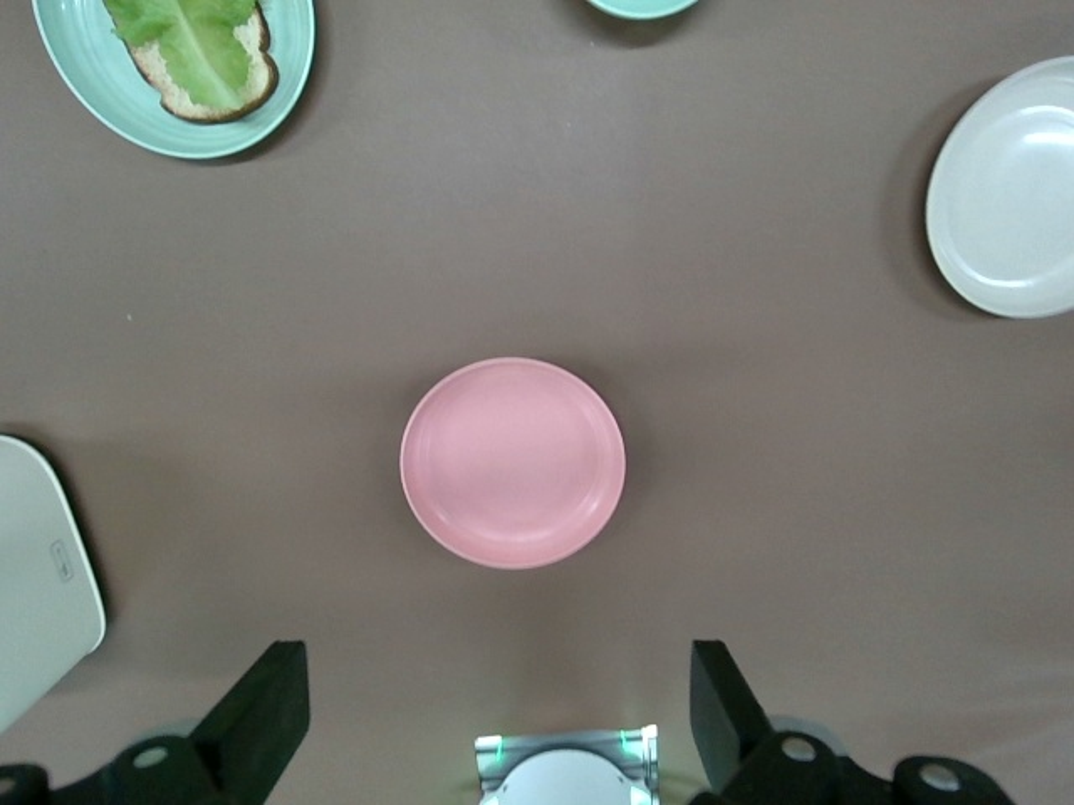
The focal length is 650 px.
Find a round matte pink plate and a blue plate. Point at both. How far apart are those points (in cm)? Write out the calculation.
Round matte pink plate: pixel (512, 460), depth ≈ 59.6 cm
Blue plate: pixel (91, 57), depth ≈ 48.9 cm
Difference in the image plane ≈ 44.4 cm
Depth difference = 59.6 - 48.9 = 10.7 cm
Total distance = sqrt(difference in the image plane^2 + depth difference^2) = sqrt(44.4^2 + 10.7^2) = 45.7 cm
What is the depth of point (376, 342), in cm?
56.6
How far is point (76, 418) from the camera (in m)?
0.58
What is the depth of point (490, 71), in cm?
50.4
